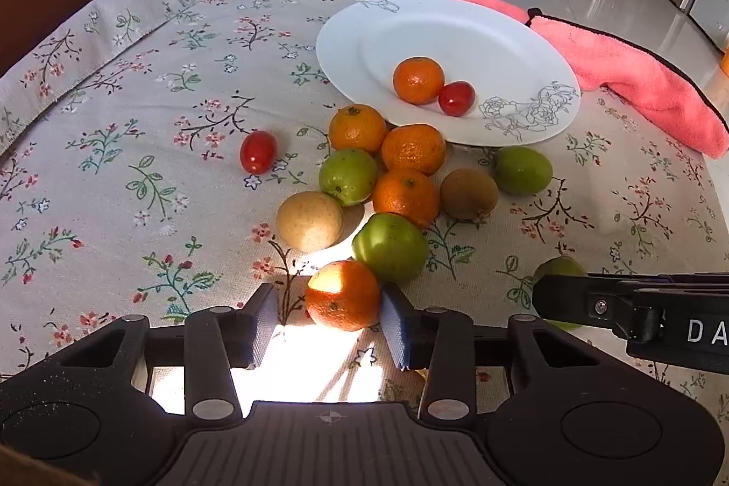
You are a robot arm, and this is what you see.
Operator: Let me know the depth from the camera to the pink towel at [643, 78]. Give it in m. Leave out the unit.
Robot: 0.272
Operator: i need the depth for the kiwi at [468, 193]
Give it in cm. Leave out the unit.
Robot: 19.1
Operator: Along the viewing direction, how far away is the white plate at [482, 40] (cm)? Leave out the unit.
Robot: 31.8
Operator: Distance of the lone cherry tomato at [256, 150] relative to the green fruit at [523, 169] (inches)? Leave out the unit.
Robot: 5.7
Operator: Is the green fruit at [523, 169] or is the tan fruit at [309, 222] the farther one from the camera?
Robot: green fruit
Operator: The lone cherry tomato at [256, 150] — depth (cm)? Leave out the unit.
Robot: 20.8
